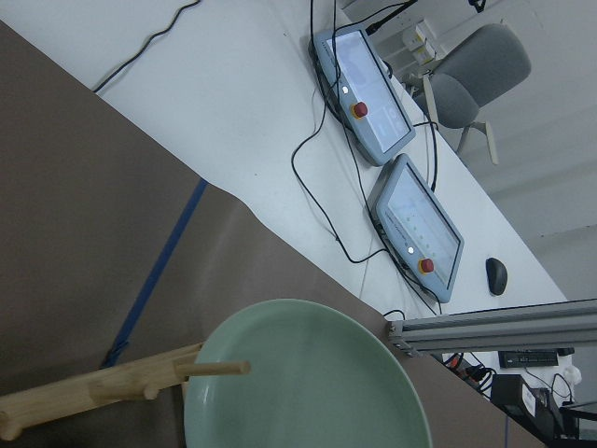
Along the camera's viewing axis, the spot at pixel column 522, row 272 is 1427 millimeters out.
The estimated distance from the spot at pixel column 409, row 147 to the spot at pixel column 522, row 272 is 688 millimeters.
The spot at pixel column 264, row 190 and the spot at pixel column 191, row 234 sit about 248 millimeters from each other.
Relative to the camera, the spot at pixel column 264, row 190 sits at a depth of 692 millimeters.
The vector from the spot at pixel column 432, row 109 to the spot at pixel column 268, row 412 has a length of 1403 millimeters.
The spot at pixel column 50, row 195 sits 372 millimeters from the camera.
